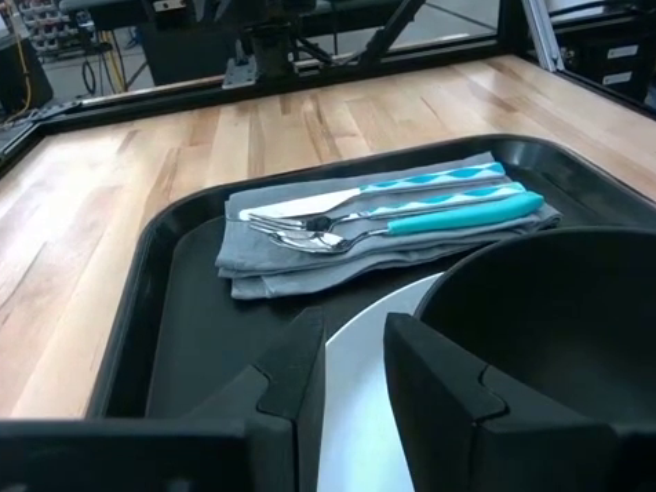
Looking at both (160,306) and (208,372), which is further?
(160,306)

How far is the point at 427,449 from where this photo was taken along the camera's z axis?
0.073 metres

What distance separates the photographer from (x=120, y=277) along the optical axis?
35.3 centimetres

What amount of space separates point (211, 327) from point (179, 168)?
281mm

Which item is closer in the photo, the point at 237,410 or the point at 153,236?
the point at 237,410

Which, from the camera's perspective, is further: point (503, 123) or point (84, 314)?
point (503, 123)

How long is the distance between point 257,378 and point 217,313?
0.787ft

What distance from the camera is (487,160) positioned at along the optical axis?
388mm

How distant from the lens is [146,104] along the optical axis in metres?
0.687

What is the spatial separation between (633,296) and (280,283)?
194mm

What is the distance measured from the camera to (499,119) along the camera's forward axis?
0.505 meters

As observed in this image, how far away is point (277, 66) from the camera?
2.209 ft

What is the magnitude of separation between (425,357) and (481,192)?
0.281 metres

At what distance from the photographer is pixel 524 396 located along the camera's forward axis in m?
0.064

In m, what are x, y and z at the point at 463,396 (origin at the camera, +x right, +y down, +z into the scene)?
(0.019, 0.021, 0.063)

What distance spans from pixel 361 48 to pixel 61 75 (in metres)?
4.263

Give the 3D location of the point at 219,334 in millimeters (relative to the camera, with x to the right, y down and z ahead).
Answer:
(-70, 57, 284)

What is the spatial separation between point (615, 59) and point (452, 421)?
845 millimetres

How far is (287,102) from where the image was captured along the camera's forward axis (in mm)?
647

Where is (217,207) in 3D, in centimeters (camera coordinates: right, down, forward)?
(-10.1, -3.5, 40.2)

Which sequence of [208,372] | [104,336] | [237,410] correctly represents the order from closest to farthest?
1. [237,410]
2. [208,372]
3. [104,336]

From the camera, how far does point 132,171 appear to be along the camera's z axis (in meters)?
0.526

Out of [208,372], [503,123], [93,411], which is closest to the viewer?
[93,411]
